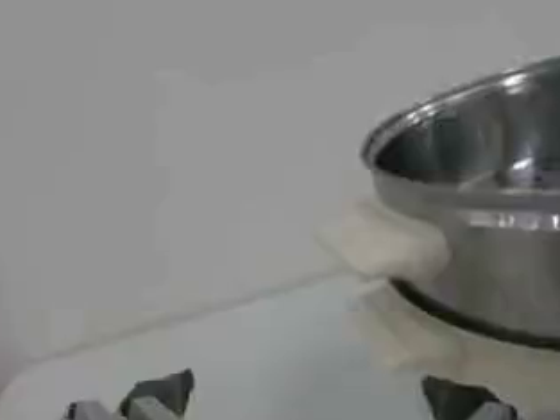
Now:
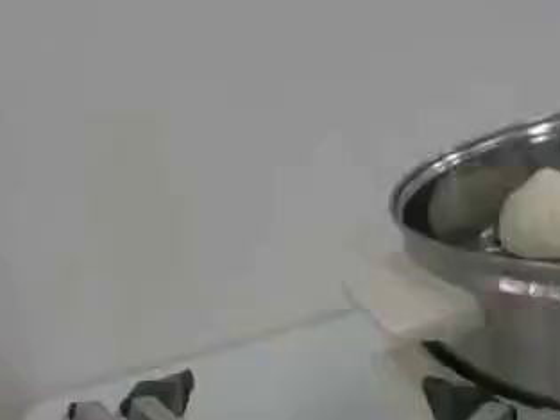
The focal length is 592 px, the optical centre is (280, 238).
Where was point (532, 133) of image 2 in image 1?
[507, 84]
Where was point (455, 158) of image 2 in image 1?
[430, 108]
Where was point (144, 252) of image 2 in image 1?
[120, 218]
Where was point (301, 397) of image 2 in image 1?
[281, 358]
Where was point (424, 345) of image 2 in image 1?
[394, 287]
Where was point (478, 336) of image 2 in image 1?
[446, 272]
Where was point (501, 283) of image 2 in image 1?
[472, 218]
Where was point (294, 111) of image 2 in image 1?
[270, 71]
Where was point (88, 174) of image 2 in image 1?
[61, 138]
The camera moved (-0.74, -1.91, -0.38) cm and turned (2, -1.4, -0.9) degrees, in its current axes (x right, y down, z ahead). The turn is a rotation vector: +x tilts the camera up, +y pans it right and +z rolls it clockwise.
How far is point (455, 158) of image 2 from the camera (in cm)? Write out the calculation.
Same point in image 1: (430, 108)
Lens distortion: small
Corrected for the turn = (430, 108) rotated by (-2, 1.4, 0.9) degrees = (446, 131)
Parallax in y = 131 − 158 = -27 px
Pixels from centre = 131 − 238 = -107 px
Depth = (focal length × move down − pixels from centre × move ahead) / parallax = (592 × (-1.91) − (-107) × (-0.38)) / (-27) = (-1130.72 − 40.66) / (-27) = -1171.38 / (-27) = 43.4 cm
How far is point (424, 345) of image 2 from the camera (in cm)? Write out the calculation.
Same point in image 1: (394, 287)
Lens distortion: small
Corrected for the turn = (394, 287) rotated by (-2, 1.4, 0.9) degrees = (409, 310)
Parallax in y = 310 − 345 = -35 px
Pixels from centre = 310 − 238 = 72 px
Depth = (focal length × move down − pixels from centre × move ahead) / parallax = (592 × (-1.91) − 72 × (-0.38)) / (-35) = (-1130.72 − (-27.36)) / (-35) = -1103.36 / (-35) = 31.5 cm
